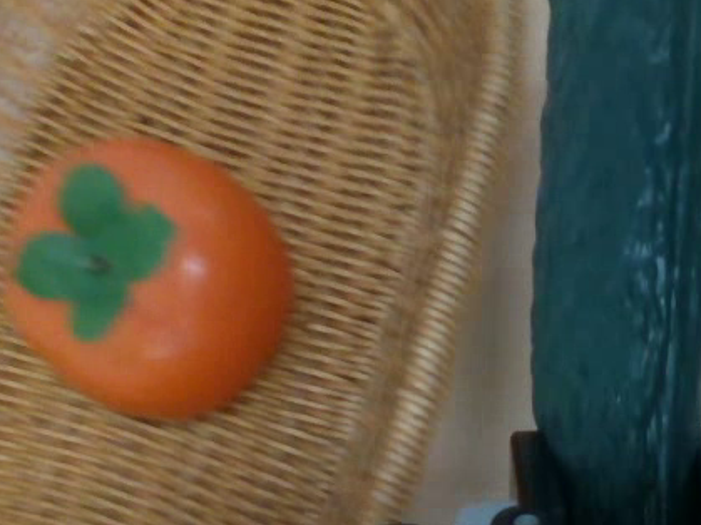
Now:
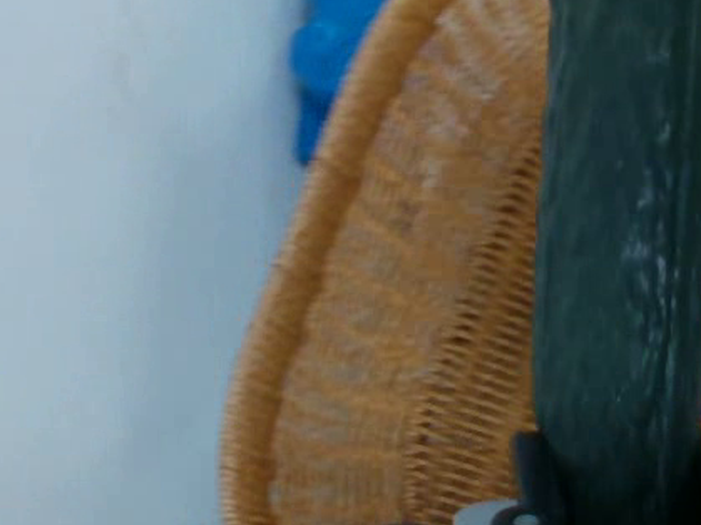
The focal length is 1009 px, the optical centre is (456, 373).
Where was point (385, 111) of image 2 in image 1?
out of view
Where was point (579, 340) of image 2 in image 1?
moved
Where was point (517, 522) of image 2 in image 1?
on the gripper
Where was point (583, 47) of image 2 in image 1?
moved
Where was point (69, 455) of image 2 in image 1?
out of view
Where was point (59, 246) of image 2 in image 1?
out of view
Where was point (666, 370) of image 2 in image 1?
moved
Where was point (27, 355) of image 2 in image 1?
out of view
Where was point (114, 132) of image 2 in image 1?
out of view
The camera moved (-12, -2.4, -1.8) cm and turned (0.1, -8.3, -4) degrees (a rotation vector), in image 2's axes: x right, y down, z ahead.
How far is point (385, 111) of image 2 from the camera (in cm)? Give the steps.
Same point in image 1: out of view, so can't triangulate
Estimated depth ≈ 40.8 cm
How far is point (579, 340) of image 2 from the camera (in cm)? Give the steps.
Same point in image 1: it moved, so can't triangulate
Estimated depth ≈ 17.1 cm
